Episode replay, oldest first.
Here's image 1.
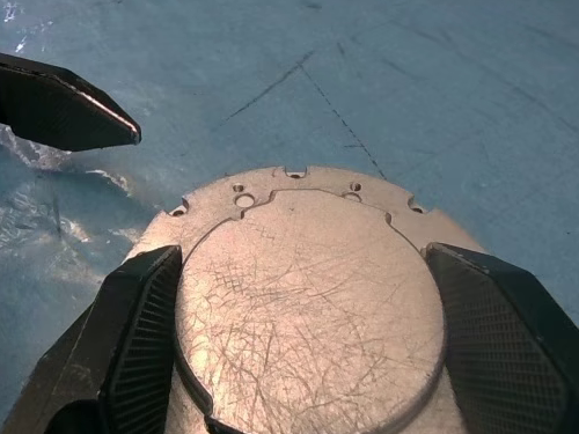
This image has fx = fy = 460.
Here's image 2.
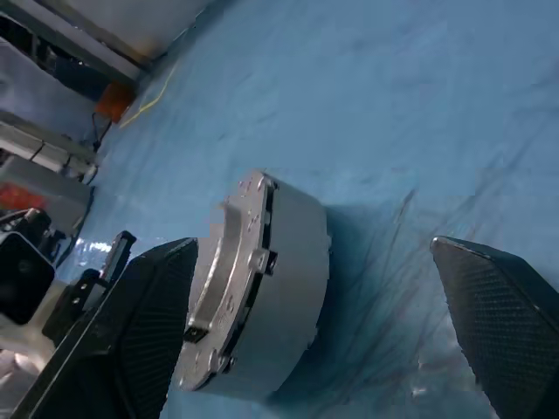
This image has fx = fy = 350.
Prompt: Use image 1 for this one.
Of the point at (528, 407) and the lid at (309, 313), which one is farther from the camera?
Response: the lid at (309, 313)

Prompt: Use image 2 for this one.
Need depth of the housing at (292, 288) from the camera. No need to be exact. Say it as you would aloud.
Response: one hundred twenty-eight millimetres

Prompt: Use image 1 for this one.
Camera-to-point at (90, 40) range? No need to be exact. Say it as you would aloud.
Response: two hundred twenty-four millimetres

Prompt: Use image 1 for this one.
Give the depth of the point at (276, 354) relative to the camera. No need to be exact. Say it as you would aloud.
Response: eighty-seven millimetres

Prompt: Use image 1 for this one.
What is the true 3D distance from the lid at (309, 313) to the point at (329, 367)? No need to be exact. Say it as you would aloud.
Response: twelve millimetres

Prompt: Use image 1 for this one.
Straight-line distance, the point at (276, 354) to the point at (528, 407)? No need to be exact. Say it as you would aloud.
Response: forty-one millimetres

